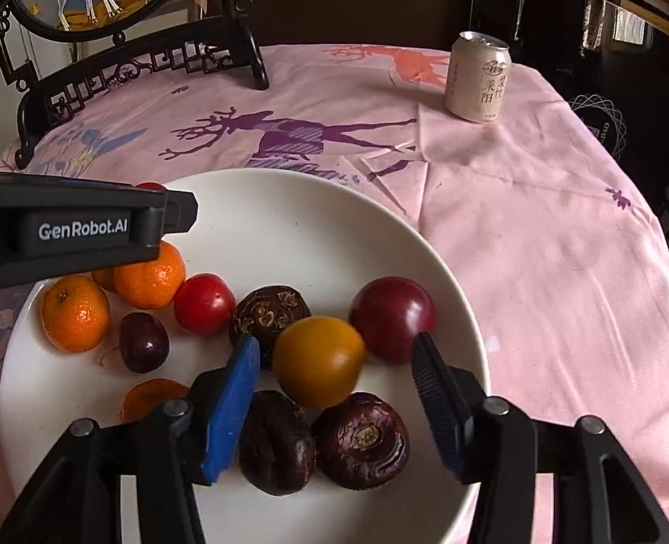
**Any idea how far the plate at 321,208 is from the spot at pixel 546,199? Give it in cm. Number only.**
17.8

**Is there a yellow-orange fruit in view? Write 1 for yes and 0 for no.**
1

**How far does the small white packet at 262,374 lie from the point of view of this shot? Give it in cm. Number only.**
Not in view

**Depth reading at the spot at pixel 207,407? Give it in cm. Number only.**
8.0

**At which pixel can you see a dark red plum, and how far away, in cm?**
391,320, 13.9 centimeters

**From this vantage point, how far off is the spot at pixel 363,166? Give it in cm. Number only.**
25.0

